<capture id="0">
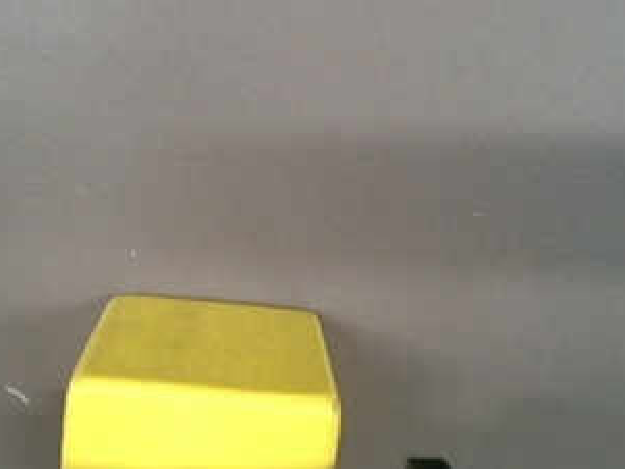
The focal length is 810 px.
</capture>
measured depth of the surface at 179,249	19 centimetres
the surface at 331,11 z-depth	17 centimetres
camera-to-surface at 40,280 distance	19 centimetres
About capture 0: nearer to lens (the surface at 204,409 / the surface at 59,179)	the surface at 204,409
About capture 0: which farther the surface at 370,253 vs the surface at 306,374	the surface at 370,253
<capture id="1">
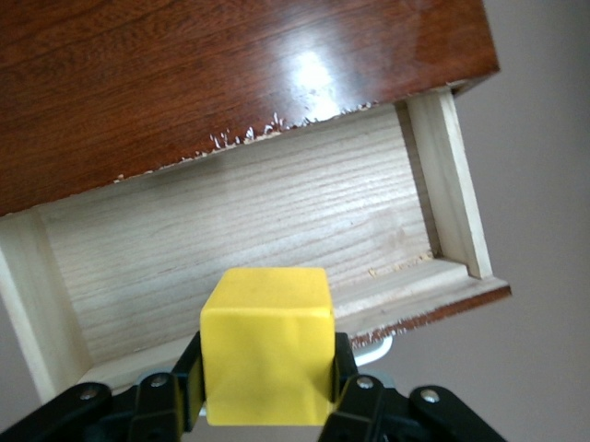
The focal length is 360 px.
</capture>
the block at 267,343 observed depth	13 centimetres
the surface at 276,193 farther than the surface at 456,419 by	19 centimetres
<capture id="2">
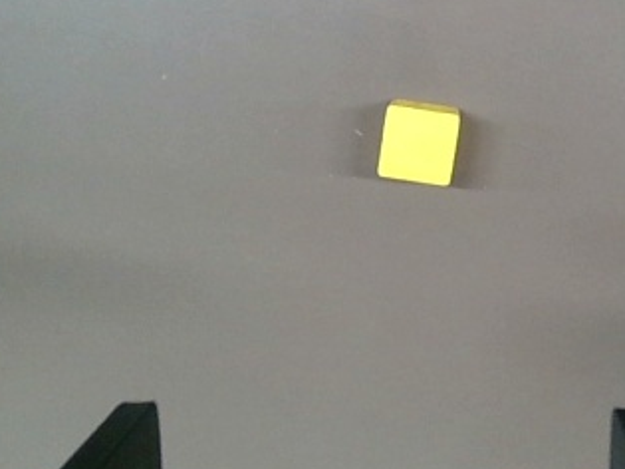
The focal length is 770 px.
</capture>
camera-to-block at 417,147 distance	51 centimetres
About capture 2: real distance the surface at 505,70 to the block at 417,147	9 centimetres
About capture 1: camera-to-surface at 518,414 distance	45 centimetres
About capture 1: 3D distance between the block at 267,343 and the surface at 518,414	48 centimetres
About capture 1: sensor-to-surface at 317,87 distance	20 centimetres
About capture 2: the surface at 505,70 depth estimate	53 centimetres
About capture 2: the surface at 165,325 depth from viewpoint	64 centimetres
